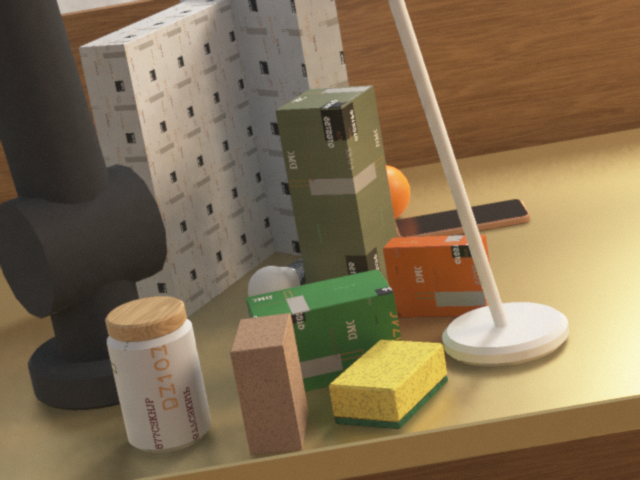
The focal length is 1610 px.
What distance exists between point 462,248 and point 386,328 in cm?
13.2

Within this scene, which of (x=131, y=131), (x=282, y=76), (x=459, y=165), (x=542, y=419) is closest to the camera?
(x=542, y=419)

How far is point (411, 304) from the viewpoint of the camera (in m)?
1.508

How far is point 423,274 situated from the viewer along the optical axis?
4.895ft

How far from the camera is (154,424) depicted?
1303 millimetres

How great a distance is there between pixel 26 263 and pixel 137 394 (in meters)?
0.191

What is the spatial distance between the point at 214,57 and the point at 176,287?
24.5 centimetres

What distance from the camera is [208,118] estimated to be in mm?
1647

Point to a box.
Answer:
[433,276]

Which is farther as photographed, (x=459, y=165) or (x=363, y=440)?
(x=459, y=165)

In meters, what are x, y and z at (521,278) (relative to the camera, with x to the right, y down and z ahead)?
(0.196, 0.037, 1.563)

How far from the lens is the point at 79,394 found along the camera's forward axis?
4.665 feet

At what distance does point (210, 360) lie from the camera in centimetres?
149.4

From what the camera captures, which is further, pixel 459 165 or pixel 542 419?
pixel 459 165

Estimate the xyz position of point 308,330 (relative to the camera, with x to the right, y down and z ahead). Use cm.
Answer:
(-1.0, 7.7, 137.1)

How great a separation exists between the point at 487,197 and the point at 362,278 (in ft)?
1.460

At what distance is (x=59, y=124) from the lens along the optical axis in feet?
4.580

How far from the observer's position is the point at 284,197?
67.92 inches
